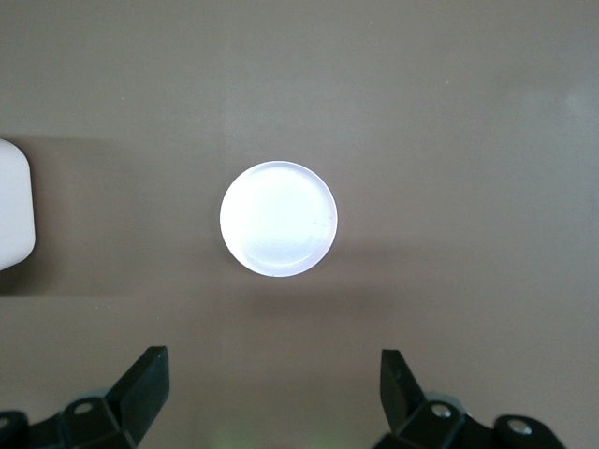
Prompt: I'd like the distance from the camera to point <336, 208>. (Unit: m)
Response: The camera is 0.579 meters from point <336, 208>.

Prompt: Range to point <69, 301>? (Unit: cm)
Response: Roughly 60.5 centimeters.

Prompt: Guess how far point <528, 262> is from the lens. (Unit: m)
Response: Estimated at 0.614 meters.

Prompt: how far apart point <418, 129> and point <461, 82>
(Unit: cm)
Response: Straight line: 9.8 centimeters.

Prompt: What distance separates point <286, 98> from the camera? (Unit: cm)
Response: It's roughly 56.5 centimeters from the lens.

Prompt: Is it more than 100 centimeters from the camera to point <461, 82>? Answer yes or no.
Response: no

